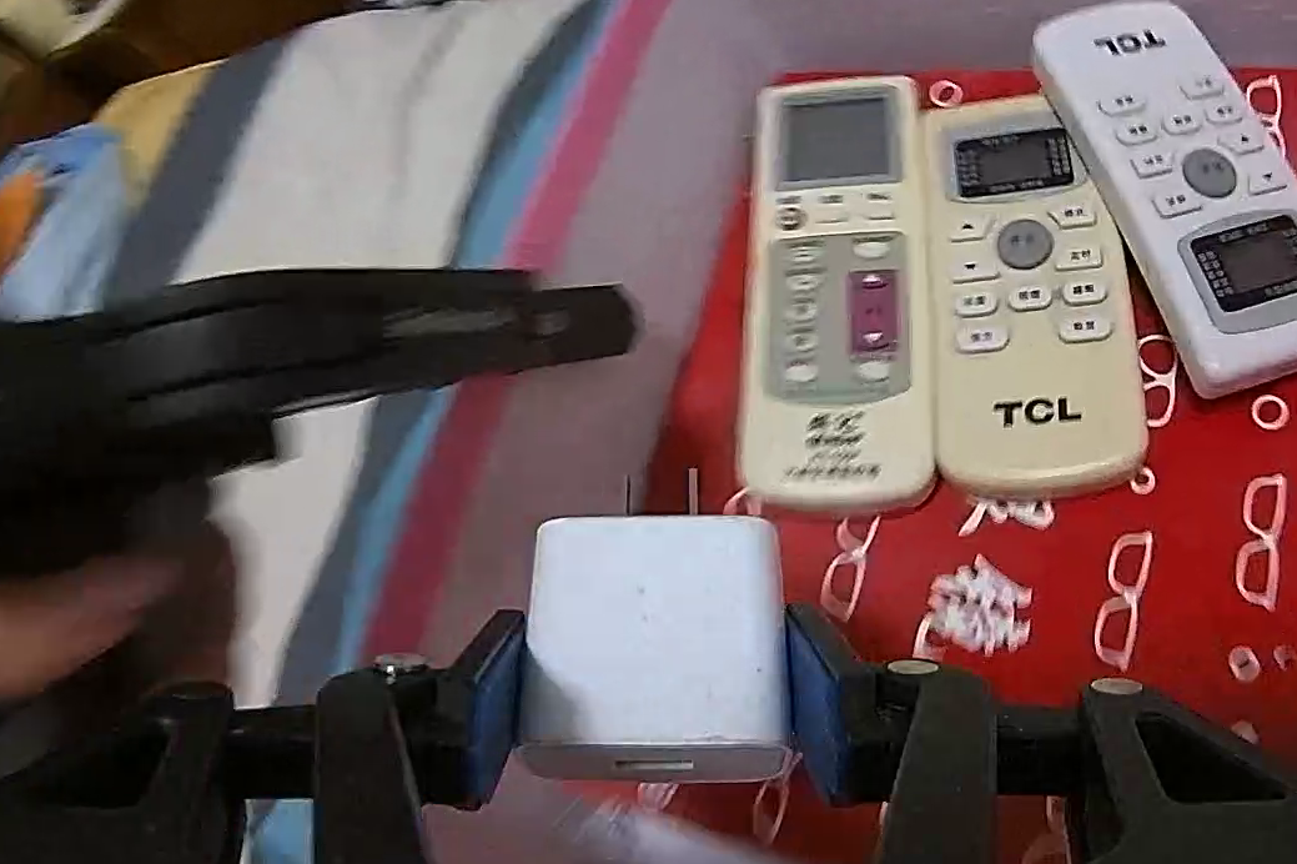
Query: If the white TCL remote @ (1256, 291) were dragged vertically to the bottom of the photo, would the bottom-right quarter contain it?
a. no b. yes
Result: b. yes
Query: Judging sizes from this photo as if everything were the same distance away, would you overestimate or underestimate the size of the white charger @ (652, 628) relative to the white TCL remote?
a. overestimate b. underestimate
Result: a. overestimate
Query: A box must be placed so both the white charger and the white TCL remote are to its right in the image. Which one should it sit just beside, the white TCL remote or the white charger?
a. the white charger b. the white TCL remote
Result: a. the white charger
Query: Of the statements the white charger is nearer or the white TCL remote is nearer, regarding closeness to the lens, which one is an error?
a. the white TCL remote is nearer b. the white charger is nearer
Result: a. the white TCL remote is nearer
